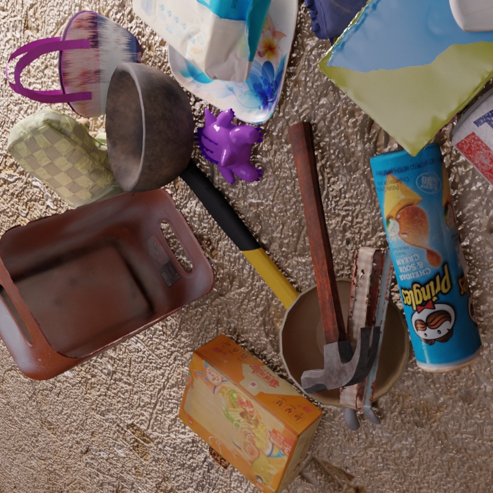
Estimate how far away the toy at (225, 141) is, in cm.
78.0
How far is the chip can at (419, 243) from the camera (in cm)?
65.0
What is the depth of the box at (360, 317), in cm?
69.6
